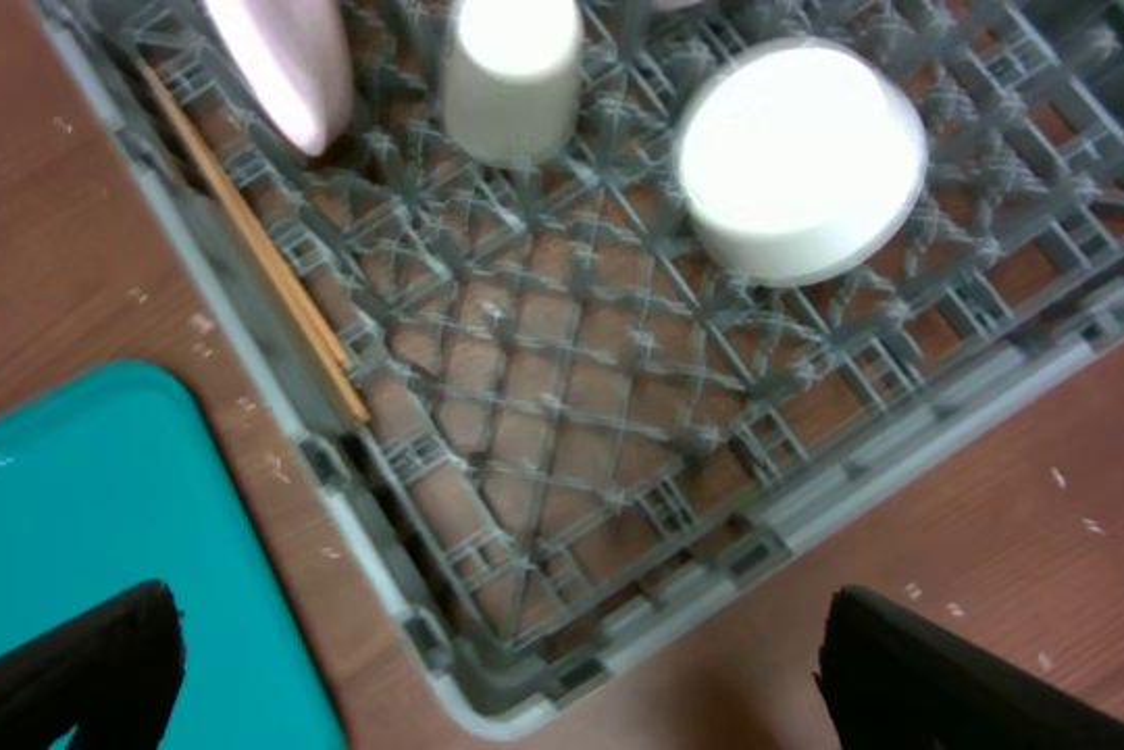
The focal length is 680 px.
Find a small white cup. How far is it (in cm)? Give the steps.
Location: (800, 167)
Edges: (712, 79), (880, 247)
Size in the image = sqrt((880 - 712)^2 + (247 - 79)^2) = 238 px
True size: about 11.6 cm
Distance = focal length * true size / size in the image = 680 * 11.6 / 238 = 33.1 cm
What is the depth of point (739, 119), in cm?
32.7
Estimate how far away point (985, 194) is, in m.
0.387
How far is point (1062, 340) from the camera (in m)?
0.282
